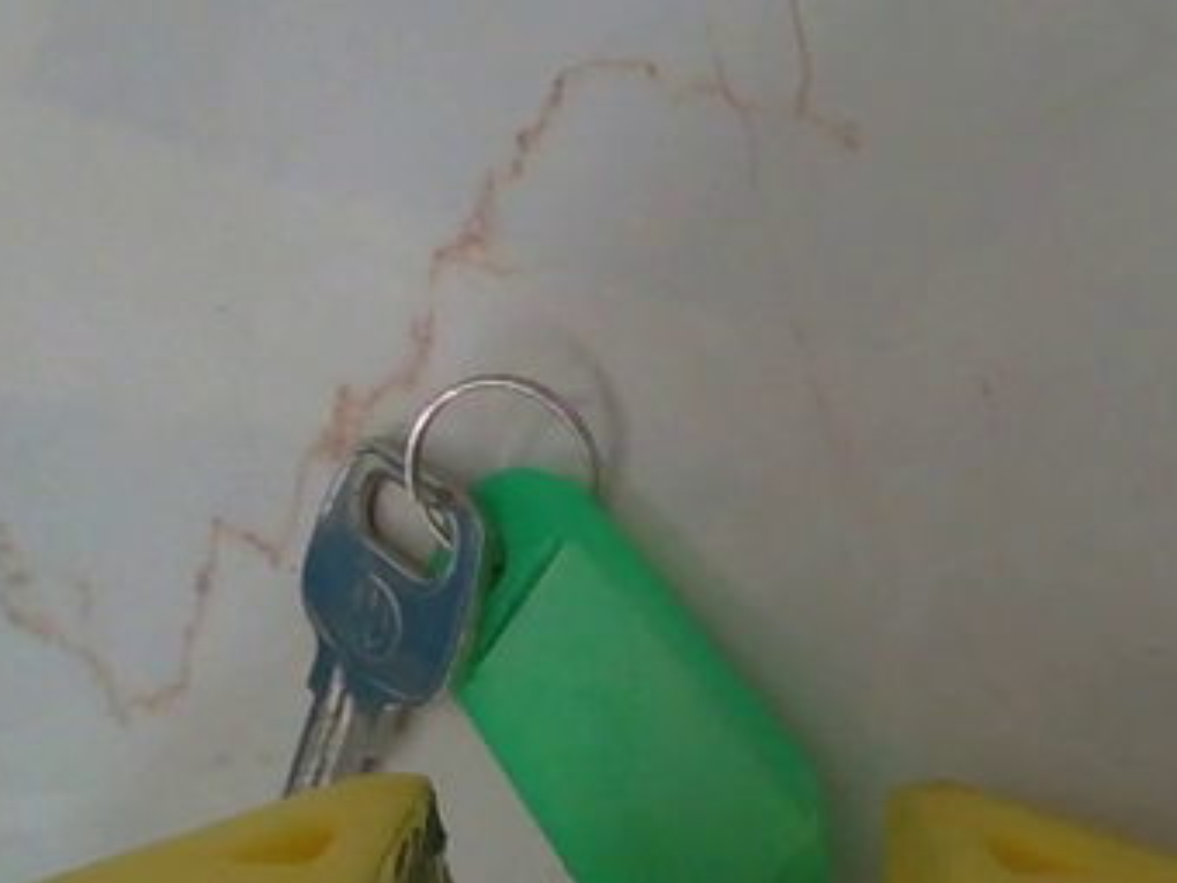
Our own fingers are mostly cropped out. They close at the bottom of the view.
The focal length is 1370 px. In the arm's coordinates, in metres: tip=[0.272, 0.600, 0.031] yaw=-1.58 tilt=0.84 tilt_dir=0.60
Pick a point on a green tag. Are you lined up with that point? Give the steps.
Green tag: pixel (645, 721)
Where the gripper would land if it went straight down: (733, 825)
Error right in the image ≈ -0.007 m
Error up in the image ≈ 0.007 m
Image right, in the arm's axes = (cos(yaw), sin(yaw)) = (cos(-1.58), sin(-1.58)) = (-0.009, -1.000)
Image up, in the arm's axes = (-sin(yaw), cos(yaw)) = (1.000, -0.009)
Move = error right * image right + error up * image up = -0.007 * (-0.009, -1.000) + 0.007 * (1.000, -0.009) = (0.007, 0.007) m
Target = tip + move = (0.272, 0.600) + (0.007, 0.007) = (0.279, 0.607) m
Distance to move = sqrt(0.007^2 + 0.007^2) = 0.010 m
Lined up (within 0.02 m)? 0.010 < 0.02, so yes
